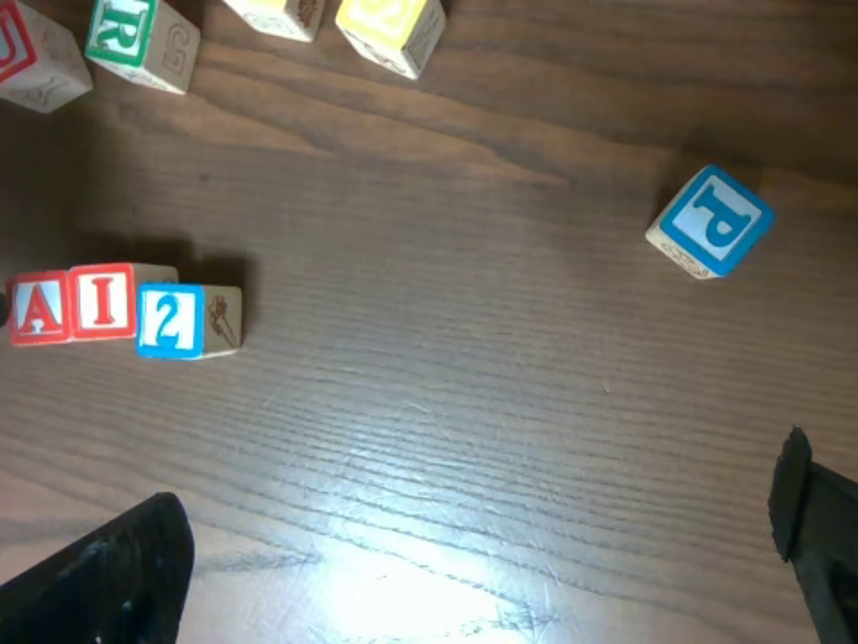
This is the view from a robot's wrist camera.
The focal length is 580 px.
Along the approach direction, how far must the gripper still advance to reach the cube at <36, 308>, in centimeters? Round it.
Around 15 cm forward.
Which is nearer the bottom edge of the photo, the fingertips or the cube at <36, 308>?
The fingertips are closer to the bottom edge than the cube at <36, 308>.
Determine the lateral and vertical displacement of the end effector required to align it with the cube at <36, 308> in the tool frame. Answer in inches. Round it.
Go 7 in left and 1 in down.
